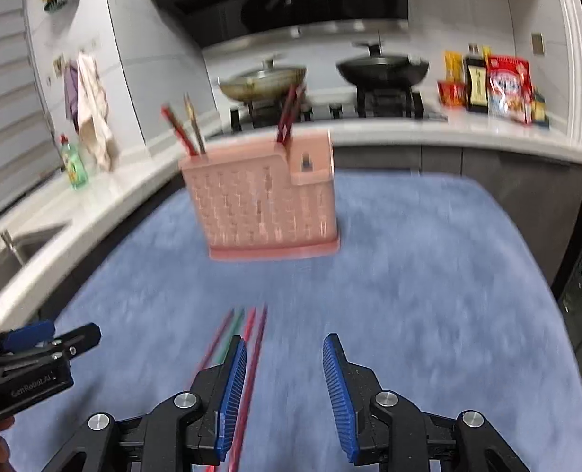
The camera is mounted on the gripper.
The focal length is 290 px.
From the lens, the holder near (x=265, y=201) is about 34.9 centimetres away.
Straight-line distance, the point at (x=229, y=89) to the holder near (x=265, y=201): 73.9 centimetres.
The range from the camera to the mat near (x=424, y=310) is 27.5 centimetres.
Given the point at (x=198, y=437) and the point at (x=302, y=467), the farther one from the lens is the point at (x=302, y=467).
Measured from the camera, the point at (x=392, y=37) is 98.6 centimetres away.
The range from the camera to the point at (x=219, y=57) is 116.7 centimetres.
